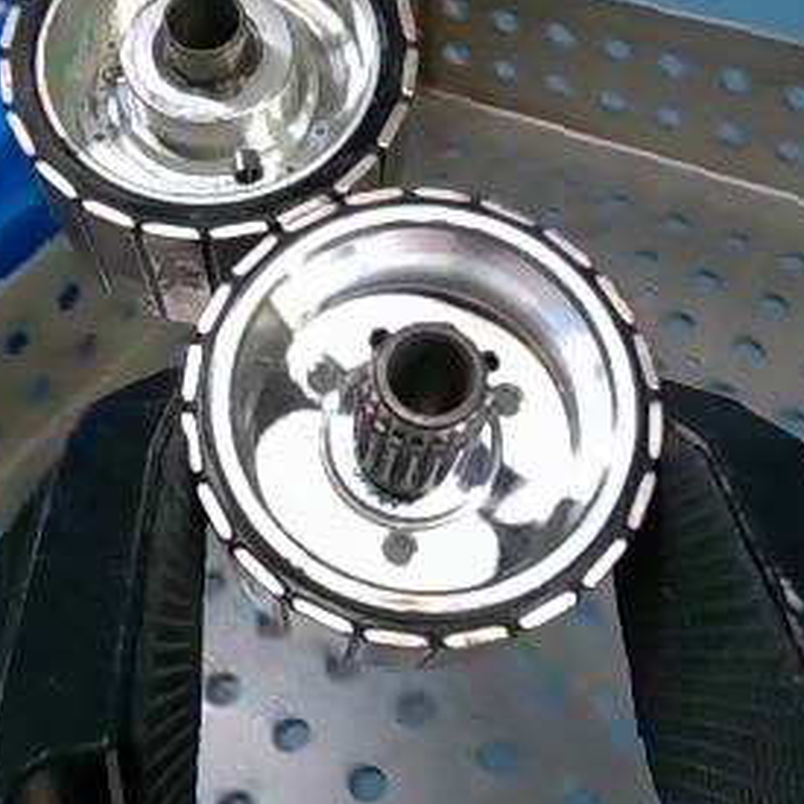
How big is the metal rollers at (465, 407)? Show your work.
Real size ≈ 3.4 cm
Endpoints: (198, 478), (650, 359)
Size in pixels = √((650 - 198)² + (478 - 359)²) = 467 px
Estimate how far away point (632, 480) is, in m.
0.080
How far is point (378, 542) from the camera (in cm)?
8.2
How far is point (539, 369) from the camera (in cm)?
8.7
